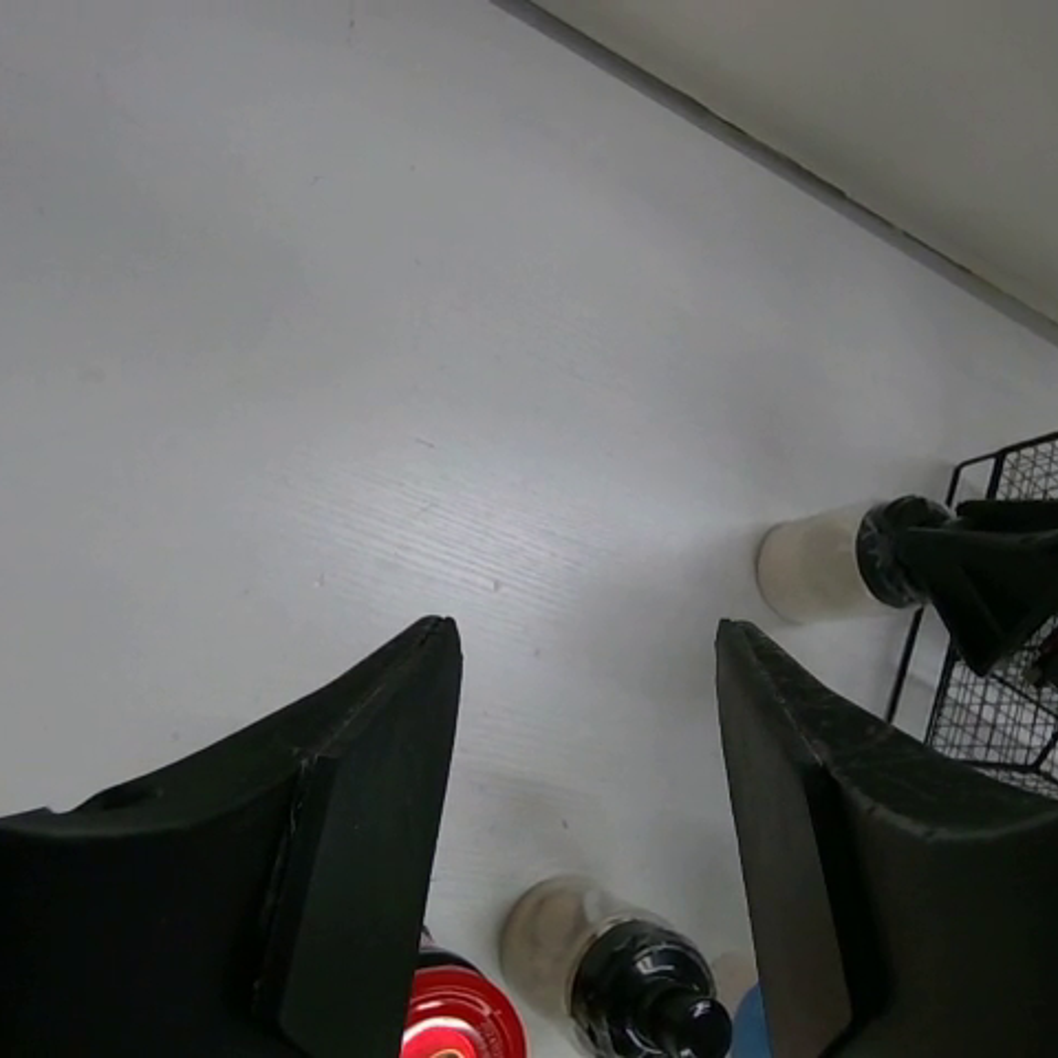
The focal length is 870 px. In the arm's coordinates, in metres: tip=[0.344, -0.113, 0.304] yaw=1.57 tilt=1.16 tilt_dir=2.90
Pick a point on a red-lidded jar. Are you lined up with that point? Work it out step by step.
Red-lidded jar: pixel (461, 1012)
Spot straight below the gripper: (320, 695)
Error right in the picture ≈ 0.030 m
Error up in the picture ≈ -0.106 m
Picture right, in the arm's axes = (cos(yaw), sin(yaw)) = (cos(1.57), sin(1.57)) = (0.001, 1.000)
Picture up, in the arm's axes = (-sin(yaw), cos(yaw)) = (-1.000, 0.001)
Move = error right · picture right + error up · picture up = 0.030 · (0.001, 1.000) + (-0.106) · (-1.000, 0.001) = (0.106, 0.030) m
New position = tip + move = (0.344, -0.113) + (0.106, 0.030) = (0.450, -0.083) m
Distance to move = √(0.106² + 0.030²) = 0.110 m
Lined up (within 0.02 m)? 0.110 ≥ 0.02, so no
